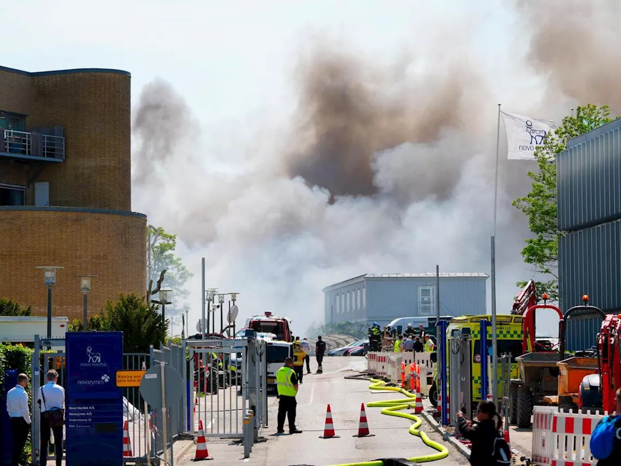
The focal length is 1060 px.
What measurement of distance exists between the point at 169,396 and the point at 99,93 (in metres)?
42.7

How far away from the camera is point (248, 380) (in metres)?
22.6

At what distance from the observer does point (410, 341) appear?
142 feet

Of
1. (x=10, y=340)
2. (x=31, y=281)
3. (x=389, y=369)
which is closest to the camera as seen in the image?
(x=10, y=340)

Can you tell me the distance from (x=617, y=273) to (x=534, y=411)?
2100 centimetres

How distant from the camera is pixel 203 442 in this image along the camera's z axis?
64.6 ft

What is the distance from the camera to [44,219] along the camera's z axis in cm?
5170

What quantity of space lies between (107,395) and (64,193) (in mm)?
40166

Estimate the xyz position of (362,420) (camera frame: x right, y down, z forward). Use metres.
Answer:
(1.11, 4.02, 22.72)

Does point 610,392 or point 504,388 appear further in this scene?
point 504,388

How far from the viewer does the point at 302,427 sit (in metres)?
25.6

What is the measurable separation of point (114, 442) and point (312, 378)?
97.9ft

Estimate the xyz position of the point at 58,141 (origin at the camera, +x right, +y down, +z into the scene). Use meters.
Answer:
(-13.35, -4.84, 56.20)

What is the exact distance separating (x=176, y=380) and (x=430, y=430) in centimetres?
964

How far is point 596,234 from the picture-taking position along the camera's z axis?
128 ft

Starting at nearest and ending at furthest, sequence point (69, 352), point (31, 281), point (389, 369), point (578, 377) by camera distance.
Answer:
point (69, 352)
point (578, 377)
point (389, 369)
point (31, 281)

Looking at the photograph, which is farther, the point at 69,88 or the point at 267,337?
the point at 69,88

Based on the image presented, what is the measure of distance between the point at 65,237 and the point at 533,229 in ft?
82.1

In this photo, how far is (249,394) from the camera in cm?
2227

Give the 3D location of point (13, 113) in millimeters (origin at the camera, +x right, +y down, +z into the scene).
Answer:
(-15680, -6324, 56053)

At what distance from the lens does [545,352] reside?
83.5ft

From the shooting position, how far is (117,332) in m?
18.1

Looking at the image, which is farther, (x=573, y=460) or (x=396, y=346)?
(x=396, y=346)
